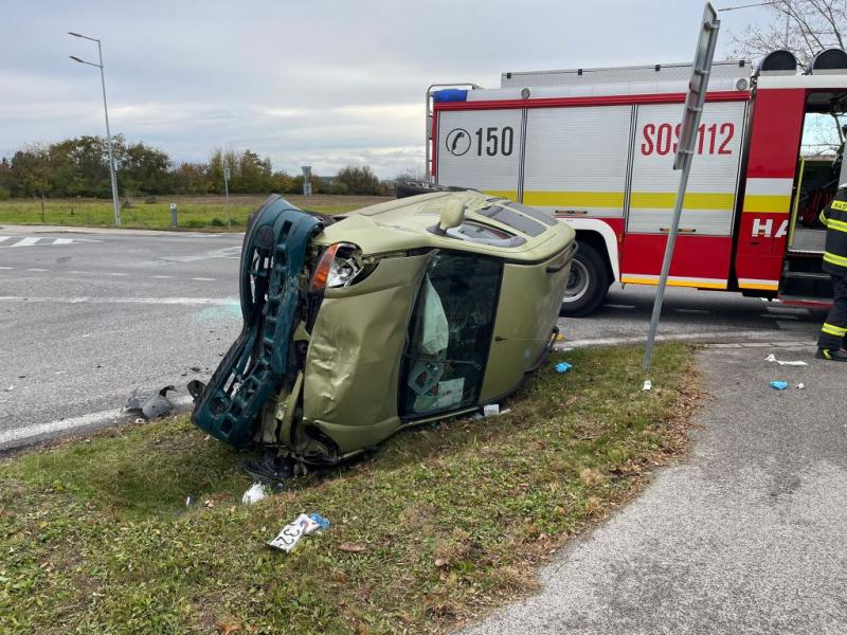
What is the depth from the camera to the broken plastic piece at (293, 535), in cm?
296.5
